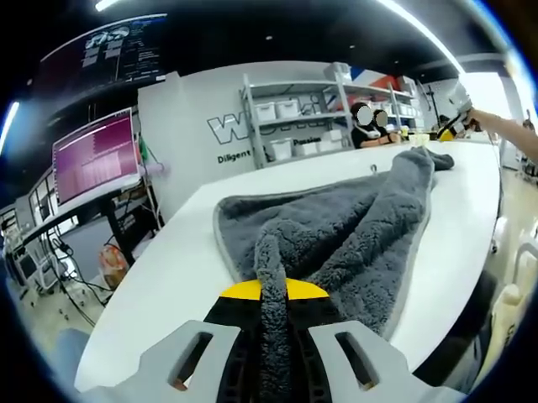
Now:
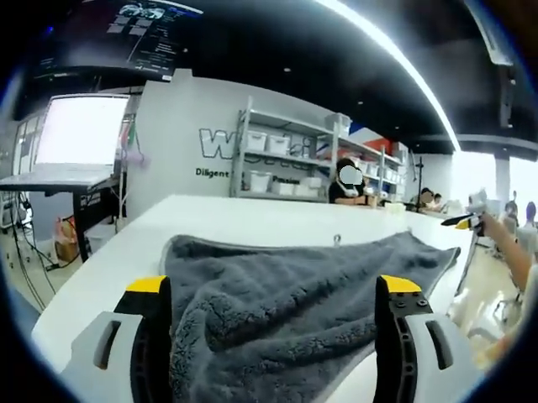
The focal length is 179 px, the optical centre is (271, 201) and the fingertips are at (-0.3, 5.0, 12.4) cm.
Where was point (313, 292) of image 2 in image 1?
[368, 204]
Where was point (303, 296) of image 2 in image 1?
[361, 208]
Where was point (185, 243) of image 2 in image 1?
[233, 203]
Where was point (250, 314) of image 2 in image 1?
[320, 230]
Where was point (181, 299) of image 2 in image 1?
[246, 249]
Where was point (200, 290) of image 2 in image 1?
[263, 226]
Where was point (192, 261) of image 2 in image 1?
[244, 219]
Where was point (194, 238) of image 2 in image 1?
[241, 196]
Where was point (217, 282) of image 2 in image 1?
[276, 219]
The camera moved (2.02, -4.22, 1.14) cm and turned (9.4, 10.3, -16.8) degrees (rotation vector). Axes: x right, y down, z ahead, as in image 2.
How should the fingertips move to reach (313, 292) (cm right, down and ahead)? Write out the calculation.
Same point in image 1: (368, 204)
Lens distortion: too large to triangulate
Depth ≈ 18.3 cm
Right of the camera ≈ 4.8 cm
Down from the camera ≈ 10.6 cm
From the fingertips = (right, down, depth) - fingertips = (4.8, 10.6, 18.3) - (-0.3, 5.0, 12.4) = (5.1, 5.6, 5.9) cm
Between the fingers? no
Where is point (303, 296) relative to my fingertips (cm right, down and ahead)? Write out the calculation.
Same point in image 1: (361, 208)
Lens distortion: too large to triangulate
Depth ≈ 17.2 cm
Right of the camera ≈ 3.4 cm
Down from the camera ≈ 10.4 cm
From the fingertips = (right, down, depth) - fingertips = (3.4, 10.4, 17.2) - (-0.3, 5.0, 12.4) = (3.7, 5.4, 4.8) cm
Between the fingers? no
